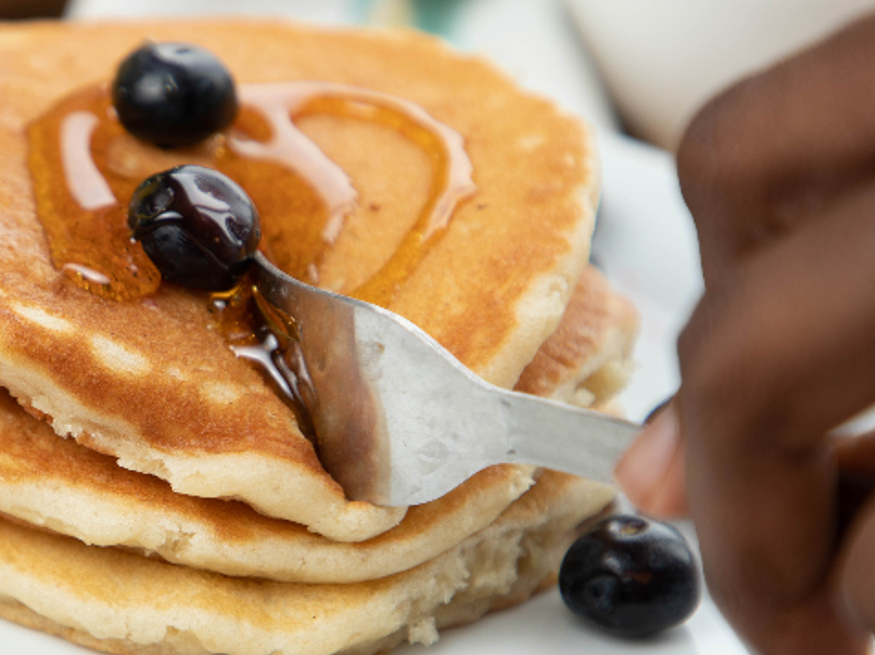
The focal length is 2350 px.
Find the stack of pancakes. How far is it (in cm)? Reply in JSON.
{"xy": [151, 388], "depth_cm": 27.4}
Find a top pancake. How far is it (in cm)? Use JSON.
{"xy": [162, 352], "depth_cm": 27.9}
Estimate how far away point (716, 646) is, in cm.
27.6
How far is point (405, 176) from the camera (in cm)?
31.3
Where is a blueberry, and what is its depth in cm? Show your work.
Position in the image: (630, 577)
Edge pixels: (561, 564), (700, 590)
Span in the image = √((700 - 561)² + (590 - 564)²) = 141 px
Physical span ≈ 1.7 cm
Depth = focal length · physical span / span in the image = 2350 · 1.7 / 141 = 28.3 cm
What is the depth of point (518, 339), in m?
0.28
